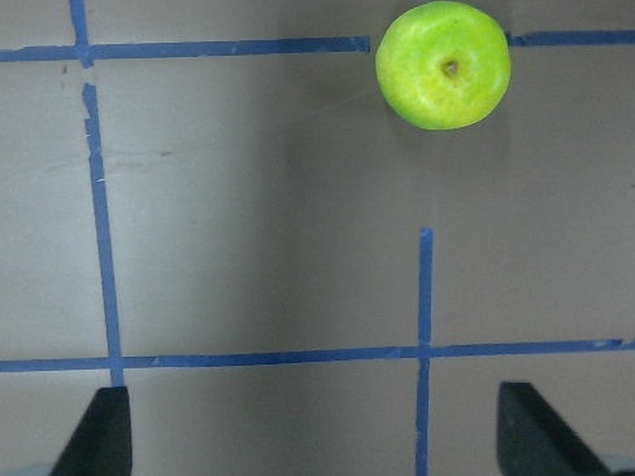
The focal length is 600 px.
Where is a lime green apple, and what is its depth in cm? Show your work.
Position in the image: (443, 61)
Edge pixels: (375, 65), (509, 65)
Span in the image = 509 - 375 = 134 px
True span ≈ 7.9 cm
Depth = focal length * true span / span in the image = 600 * 7.9 / 134 = 35.4 cm
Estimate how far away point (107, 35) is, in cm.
41.2
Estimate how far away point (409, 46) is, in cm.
35.7
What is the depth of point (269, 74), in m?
0.419
